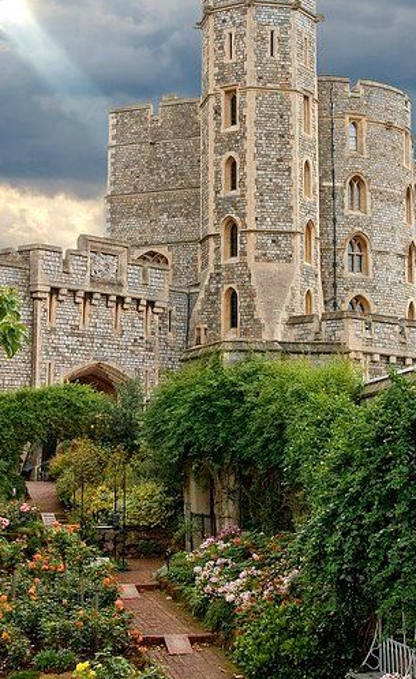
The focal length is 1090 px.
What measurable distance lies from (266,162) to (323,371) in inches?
715

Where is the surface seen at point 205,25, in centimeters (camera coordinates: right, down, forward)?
(-9, -1038, 3578)

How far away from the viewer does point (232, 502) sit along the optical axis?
17908 mm

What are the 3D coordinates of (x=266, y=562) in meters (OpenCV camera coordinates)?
(0.76, 2.90, 14.26)

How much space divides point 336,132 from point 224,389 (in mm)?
24436

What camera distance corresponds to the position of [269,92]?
34.1 m

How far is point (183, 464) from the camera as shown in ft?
64.7

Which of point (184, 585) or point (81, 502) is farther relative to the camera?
point (81, 502)

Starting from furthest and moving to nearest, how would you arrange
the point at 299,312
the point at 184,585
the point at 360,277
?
the point at 360,277 → the point at 299,312 → the point at 184,585

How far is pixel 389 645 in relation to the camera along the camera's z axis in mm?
10096

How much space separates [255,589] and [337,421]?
2293mm

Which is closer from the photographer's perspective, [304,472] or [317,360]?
[304,472]

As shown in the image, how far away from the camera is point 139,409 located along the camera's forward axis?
25.9 meters

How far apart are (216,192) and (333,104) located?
336 inches

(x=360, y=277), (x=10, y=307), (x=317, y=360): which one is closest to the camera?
(x=10, y=307)

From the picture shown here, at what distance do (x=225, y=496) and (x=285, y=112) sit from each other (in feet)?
62.2

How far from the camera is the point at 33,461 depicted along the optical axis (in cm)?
2741

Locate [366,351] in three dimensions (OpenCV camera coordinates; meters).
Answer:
(3.76, 0.27, 25.92)

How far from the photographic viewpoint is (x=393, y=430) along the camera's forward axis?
30.7 ft

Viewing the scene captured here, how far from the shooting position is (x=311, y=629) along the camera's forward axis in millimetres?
11013

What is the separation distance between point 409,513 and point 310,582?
1.81m

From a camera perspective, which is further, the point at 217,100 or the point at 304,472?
the point at 217,100

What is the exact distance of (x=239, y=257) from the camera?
33856mm
